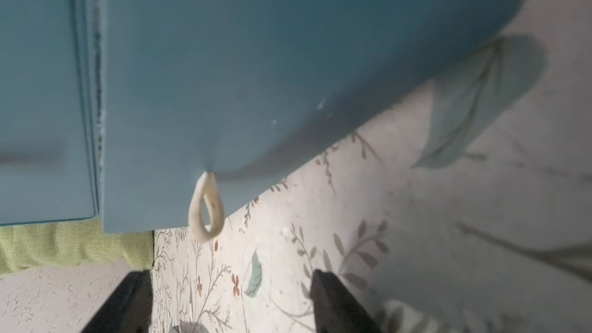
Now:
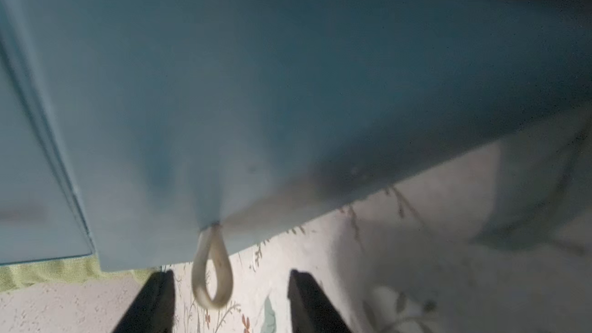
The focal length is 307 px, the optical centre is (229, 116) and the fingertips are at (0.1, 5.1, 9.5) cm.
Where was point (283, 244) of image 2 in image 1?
[269, 202]
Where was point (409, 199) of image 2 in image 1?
[369, 142]
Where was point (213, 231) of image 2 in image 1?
[209, 175]
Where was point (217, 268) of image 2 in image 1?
[212, 208]
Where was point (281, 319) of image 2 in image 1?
[266, 269]
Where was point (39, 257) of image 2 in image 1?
[49, 218]
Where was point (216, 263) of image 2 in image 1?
[211, 204]
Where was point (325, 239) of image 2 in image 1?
[305, 190]
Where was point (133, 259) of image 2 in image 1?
[137, 219]
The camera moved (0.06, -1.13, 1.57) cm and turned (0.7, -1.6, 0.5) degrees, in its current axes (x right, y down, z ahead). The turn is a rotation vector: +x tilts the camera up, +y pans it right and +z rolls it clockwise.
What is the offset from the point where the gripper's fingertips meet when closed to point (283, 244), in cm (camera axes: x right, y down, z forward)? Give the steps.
In image 1: (269, 202)
Lens distortion: small
With the camera's turn undone = (269, 202) rotated by (-0.7, 1.6, -0.5) degrees = (279, 206)
Disparity in y = 206 - 244 = -38 px
Pixels from centre = 206 - 116 = 90 px
Depth = (focal length * move down - pixels from centre * move ahead) / disparity = (307 * (-1.13) - 90 * 1.57) / (-38) = (-346.91 - 141.3) / (-38) = -488.21 / (-38) = 12.8 cm
Right of the camera ≈ 2.2 cm
Down from the camera ≈ 5.0 cm
Offset = (right, down, depth) - fingertips = (2.2, 5.0, 12.8) - (0.1, 5.1, 9.5) = (2.1, -0.1, 3.3) cm
Would closing now pinch that exact spot? no
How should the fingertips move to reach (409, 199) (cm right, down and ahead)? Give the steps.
In image 1: (369, 142)
Lens distortion: small
With the camera's turn undone = (369, 142) rotated by (-0.7, 1.6, -0.5) degrees = (380, 145)
Disparity in y = 145 - 199 = -54 px
Pixels from centre = 145 - 116 = 29 px
Depth = (focal length * move down - pixels from centre * move ahead) / disparity = (307 * (-1.13) - 29 * 1.57) / (-54) = (-346.91 - 45.53) / (-54) = -392.44 / (-54) = 7.3 cm
Right of the camera ≈ 4.2 cm
Down from the camera ≈ 1.8 cm
Offset = (right, down, depth) - fingertips = (4.2, 1.8, 7.3) - (0.1, 5.1, 9.5) = (4.1, -3.3, -2.2) cm
Would closing now pinch that exact spot? no
